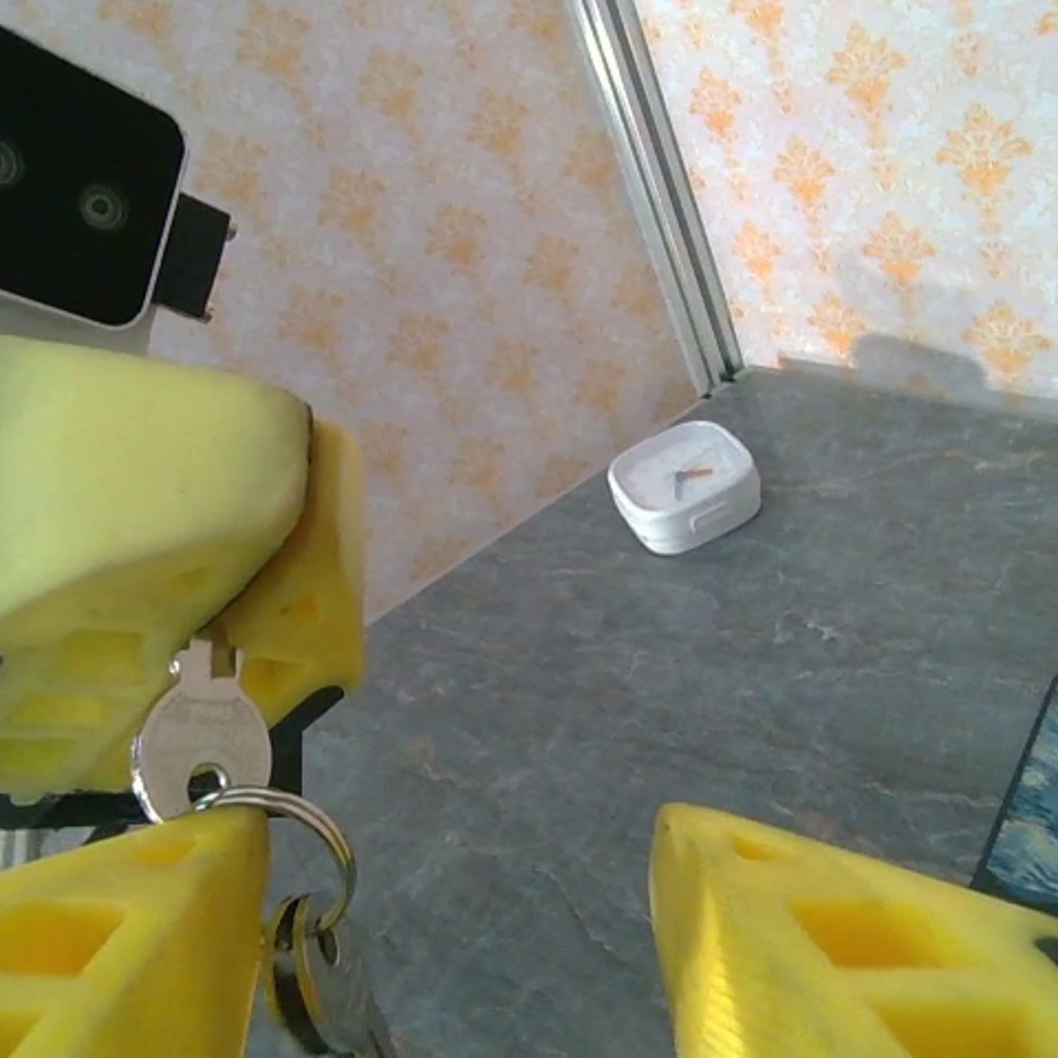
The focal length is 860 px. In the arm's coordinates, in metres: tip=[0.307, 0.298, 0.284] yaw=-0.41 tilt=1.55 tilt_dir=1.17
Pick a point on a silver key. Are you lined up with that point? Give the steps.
Silver key: pixel (195, 737)
Spot straight below the gripper: (455, 845)
Offset right in the image ≈ -0.026 m
Offset up in the image ≈ 0.013 m
Image right, in the arm's axes = (cos(yaw), sin(yaw)) = (cos(-0.41), sin(-0.41)) = (0.917, -0.399)
Image up, in the arm's axes = (-sin(yaw), cos(yaw)) = (0.399, 0.917)
Move = offset right * image right + offset up * image up = -0.026 * (0.917, -0.399) + 0.013 * (0.399, 0.917) = (-0.019, 0.022) m
New position = tip + move = (0.307, 0.298) + (-0.019, 0.022) = (0.288, 0.320) m
Distance to move = sqrt((-0.019)^2 + 0.022^2) = 0.029 m
Lined up (within 0.02 m)? 0.029 >= 0.02, so no
